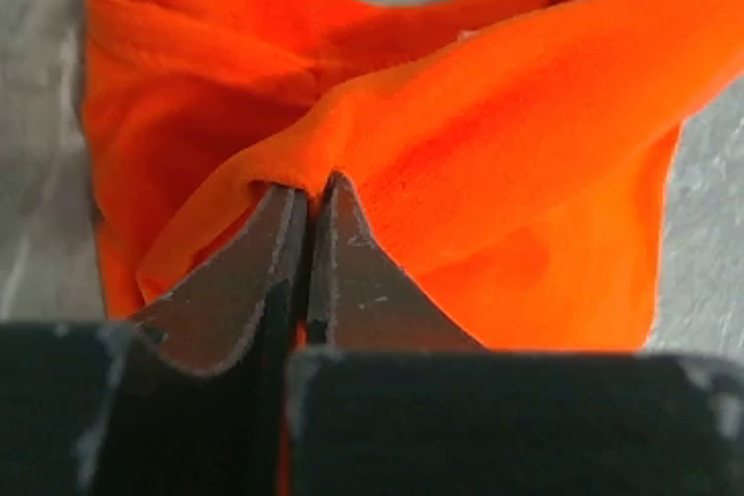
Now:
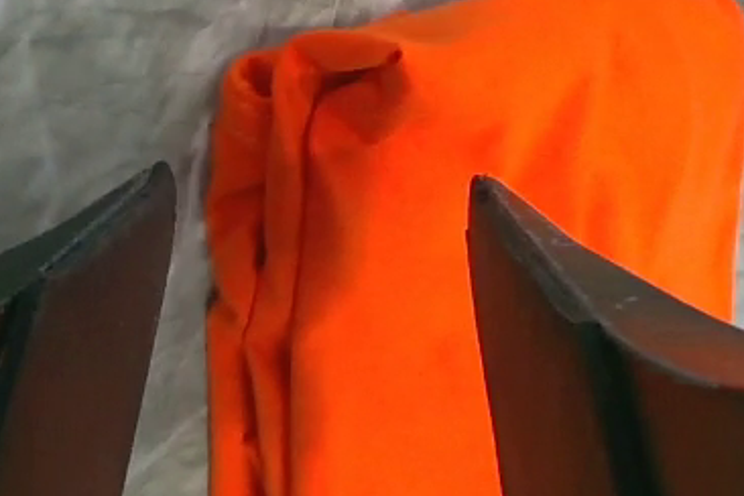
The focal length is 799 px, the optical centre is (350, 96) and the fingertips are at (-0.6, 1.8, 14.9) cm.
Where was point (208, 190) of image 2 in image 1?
[82, 102]
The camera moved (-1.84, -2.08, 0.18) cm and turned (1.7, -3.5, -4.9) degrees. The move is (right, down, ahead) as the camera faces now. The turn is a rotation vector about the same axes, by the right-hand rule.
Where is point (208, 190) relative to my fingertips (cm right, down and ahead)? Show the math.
Same point in image 1: (82, 102)
Lens distortion: small
Without the rotation = (82, 102) rotated by (-1.7, 3.5, 4.9) degrees = (135, 105)
Parallax in y = 105 − 190 = -85 px
Pixels from centre = 105 − 96 = 9 px
Depth = (focal length × move down − pixels from centre × move ahead) / parallax = (799 × (-2.08) − 9 × 0.18) / (-85) = (-1661.92 − 1.62) / (-85) = -1663.54 / (-85) = 19.6 cm
Right of the camera = (x − centre x) × depth / focal length = (208 − 350) × 19.6 / 799 = -3.5 cm
Down from the camera = (y − centre y) × depth / focal length = (190 − 96) × 19.6 / 799 = 2.3 cm
Offset = (right, down, depth) − fingertips = (-3.5, 2.3, 19.6) − (-0.6, 1.8, 14.9) = (-2.9, 0.5, 4.7) cm
Between the fingers? no
